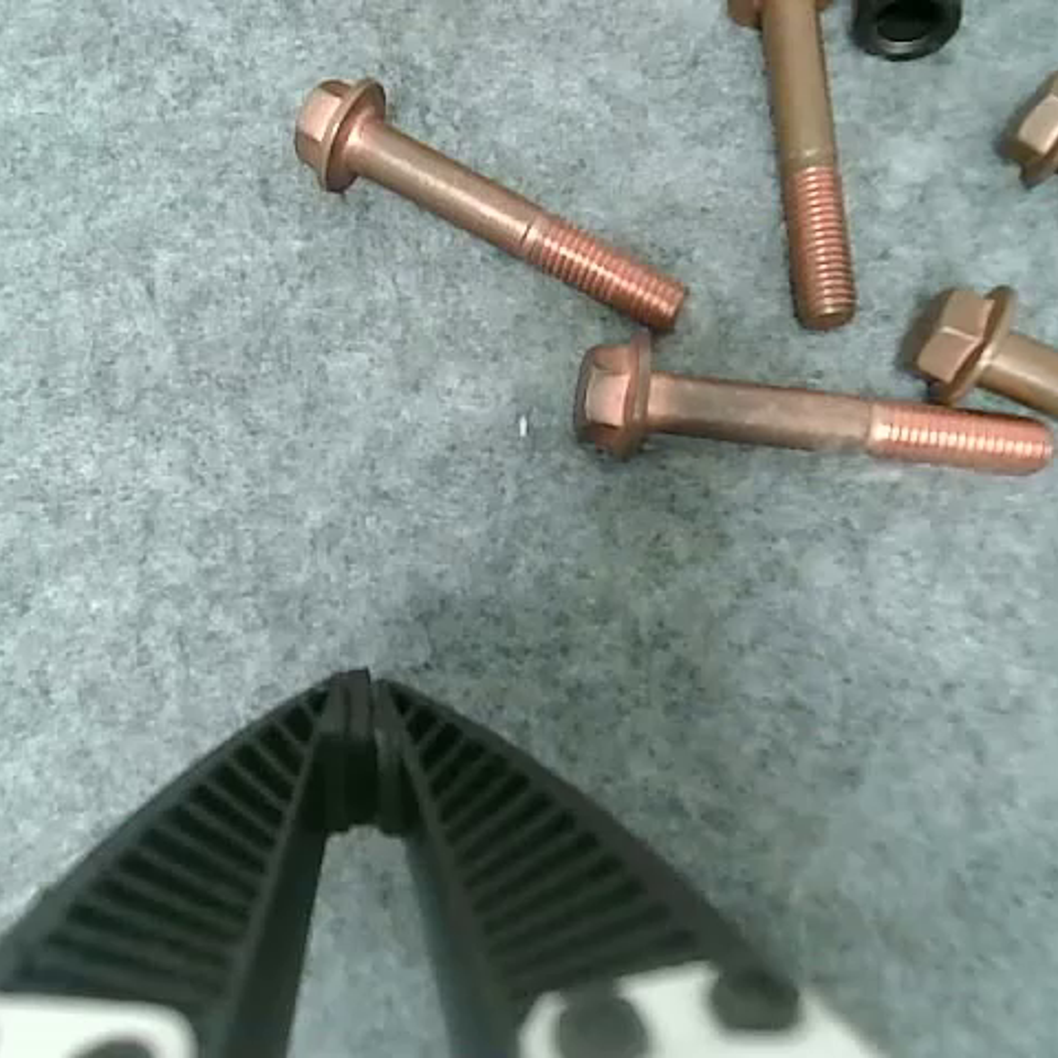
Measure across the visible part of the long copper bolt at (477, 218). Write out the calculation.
True size ≈ 6.4 cm
Endpoints: (305, 105), (608, 305)
Size in pixels = √((608 - 305)² + (305 - 105)²) = 363 px
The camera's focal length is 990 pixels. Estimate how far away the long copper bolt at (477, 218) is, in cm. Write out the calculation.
Depth = focal length · true size / size in pixels = 990 · 6.4 / 363 = 17.5 cm
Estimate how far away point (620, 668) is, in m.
0.16
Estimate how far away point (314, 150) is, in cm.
17.6
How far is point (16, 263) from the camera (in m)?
0.19
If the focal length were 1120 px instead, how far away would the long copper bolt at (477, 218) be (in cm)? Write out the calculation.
Depth = focal length · true size / size in pixels = 1120 · 6.4 / 363 = 19.7 cm
